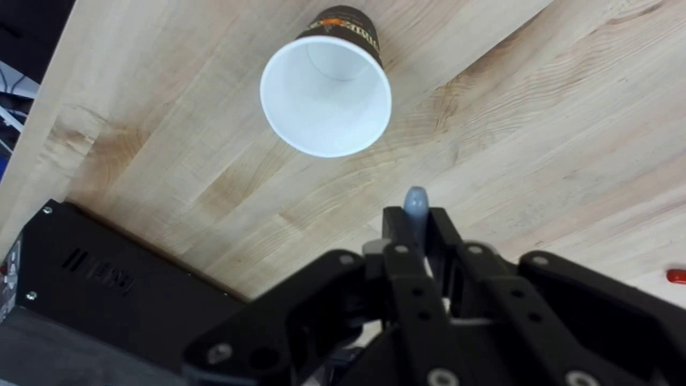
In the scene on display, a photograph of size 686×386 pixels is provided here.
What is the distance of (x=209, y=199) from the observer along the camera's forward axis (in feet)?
1.61

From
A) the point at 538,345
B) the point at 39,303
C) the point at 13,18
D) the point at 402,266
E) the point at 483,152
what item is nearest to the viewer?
the point at 538,345

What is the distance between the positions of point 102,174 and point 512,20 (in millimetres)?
476

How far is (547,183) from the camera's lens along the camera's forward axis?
1.374 ft

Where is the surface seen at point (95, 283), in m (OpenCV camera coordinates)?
(-0.313, 0.112, 0.492)

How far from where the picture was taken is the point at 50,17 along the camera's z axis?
4.200 feet

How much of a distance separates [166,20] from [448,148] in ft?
0.95

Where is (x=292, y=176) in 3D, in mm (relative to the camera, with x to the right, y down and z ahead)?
(-60, -21, 451)

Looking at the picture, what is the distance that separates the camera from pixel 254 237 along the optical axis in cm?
53.4

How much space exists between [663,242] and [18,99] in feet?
5.44

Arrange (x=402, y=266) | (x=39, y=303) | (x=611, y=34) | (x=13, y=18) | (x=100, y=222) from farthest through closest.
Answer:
(x=13, y=18), (x=100, y=222), (x=39, y=303), (x=611, y=34), (x=402, y=266)

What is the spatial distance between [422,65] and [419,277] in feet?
0.92

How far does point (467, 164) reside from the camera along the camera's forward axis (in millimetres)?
414

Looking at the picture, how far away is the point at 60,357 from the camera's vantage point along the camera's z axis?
0.50 m

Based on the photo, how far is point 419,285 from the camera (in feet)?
0.33

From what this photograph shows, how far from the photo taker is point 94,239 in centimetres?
51.5

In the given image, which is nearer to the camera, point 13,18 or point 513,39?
point 513,39

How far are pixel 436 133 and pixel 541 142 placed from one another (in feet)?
0.33

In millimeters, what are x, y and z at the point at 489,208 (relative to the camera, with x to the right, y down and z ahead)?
(165, 16, 452)

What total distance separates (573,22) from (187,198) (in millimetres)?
444

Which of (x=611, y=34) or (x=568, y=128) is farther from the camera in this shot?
(x=568, y=128)

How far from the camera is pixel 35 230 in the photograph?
1.553 feet

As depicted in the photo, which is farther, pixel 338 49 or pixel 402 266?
pixel 338 49
